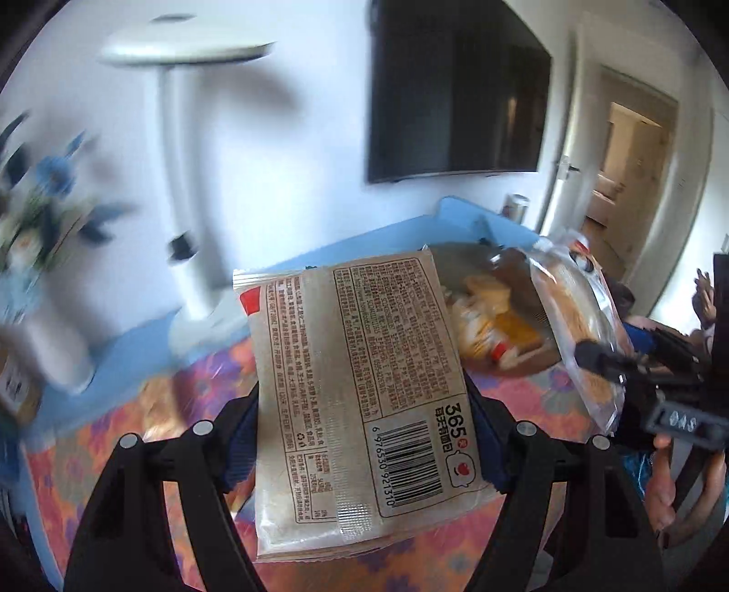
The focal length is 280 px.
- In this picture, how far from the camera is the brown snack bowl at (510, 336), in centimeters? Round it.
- 34 cm
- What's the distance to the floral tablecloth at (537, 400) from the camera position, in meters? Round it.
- 0.30 m
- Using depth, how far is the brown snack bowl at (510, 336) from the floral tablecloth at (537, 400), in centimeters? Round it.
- 10 cm
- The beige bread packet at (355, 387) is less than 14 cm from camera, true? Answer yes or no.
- Yes
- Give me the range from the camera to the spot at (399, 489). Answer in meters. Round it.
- 0.07 m
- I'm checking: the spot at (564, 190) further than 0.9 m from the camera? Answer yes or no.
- Yes
